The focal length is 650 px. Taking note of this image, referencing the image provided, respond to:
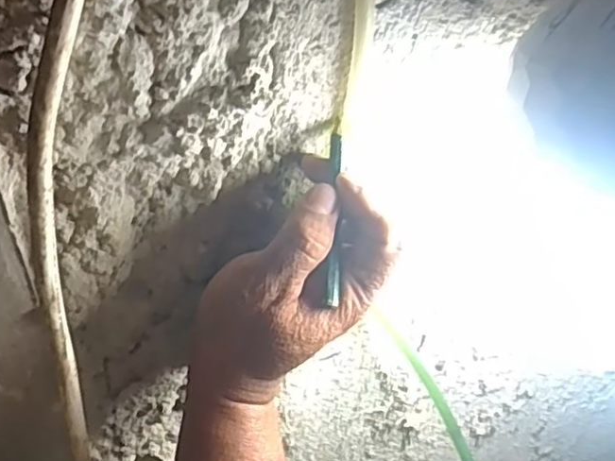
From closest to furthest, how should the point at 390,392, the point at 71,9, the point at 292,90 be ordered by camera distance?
the point at 71,9 → the point at 292,90 → the point at 390,392

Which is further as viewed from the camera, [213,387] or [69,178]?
[213,387]

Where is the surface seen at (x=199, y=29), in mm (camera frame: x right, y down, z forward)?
(-44, -82, 264)

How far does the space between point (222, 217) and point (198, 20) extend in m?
0.110

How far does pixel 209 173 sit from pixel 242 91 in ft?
0.151

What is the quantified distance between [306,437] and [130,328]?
0.730 ft

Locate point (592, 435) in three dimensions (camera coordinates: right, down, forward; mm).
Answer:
(304, 219, 710)

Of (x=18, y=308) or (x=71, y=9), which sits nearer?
(x=71, y=9)

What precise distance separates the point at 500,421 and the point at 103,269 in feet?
1.449

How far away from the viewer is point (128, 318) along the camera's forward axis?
34.3cm

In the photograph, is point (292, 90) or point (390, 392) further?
point (390, 392)

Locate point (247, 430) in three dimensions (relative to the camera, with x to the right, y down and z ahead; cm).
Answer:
(-3.0, 9.9, 32.2)

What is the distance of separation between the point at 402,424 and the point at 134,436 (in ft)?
0.778

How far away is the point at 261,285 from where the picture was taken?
0.300 meters

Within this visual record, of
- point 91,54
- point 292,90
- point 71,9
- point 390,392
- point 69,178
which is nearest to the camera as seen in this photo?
point 71,9

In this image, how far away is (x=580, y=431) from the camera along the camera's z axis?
68.8 centimetres

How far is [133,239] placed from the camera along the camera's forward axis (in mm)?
318

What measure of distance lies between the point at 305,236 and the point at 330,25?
3.81 inches

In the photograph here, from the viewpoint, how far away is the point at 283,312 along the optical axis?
301 millimetres

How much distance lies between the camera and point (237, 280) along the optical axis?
0.302m

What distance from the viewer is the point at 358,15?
292mm

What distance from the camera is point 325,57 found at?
12.04 inches

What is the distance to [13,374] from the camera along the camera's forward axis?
337 millimetres
